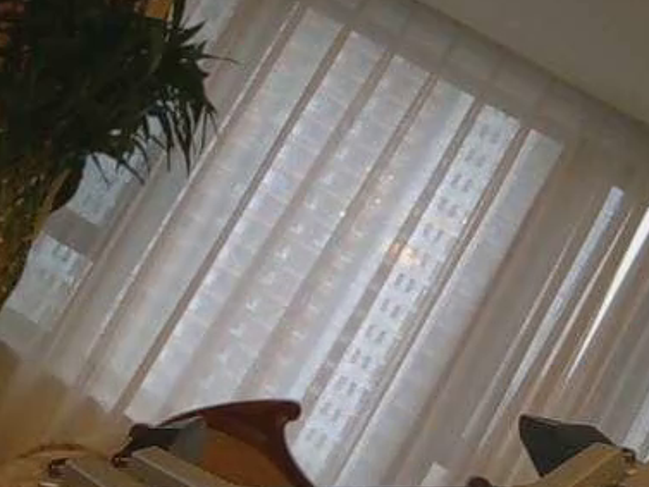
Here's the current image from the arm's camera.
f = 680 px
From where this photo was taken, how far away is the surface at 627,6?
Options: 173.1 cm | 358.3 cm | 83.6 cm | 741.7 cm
173.1 cm
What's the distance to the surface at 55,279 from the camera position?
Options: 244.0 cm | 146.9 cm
244.0 cm
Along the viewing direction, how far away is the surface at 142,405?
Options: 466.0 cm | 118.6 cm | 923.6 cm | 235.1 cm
235.1 cm
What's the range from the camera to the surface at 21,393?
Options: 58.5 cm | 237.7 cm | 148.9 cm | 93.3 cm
237.7 cm
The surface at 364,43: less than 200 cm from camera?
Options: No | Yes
No
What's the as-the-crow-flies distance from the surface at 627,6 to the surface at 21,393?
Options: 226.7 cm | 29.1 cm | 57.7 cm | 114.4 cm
226.7 cm
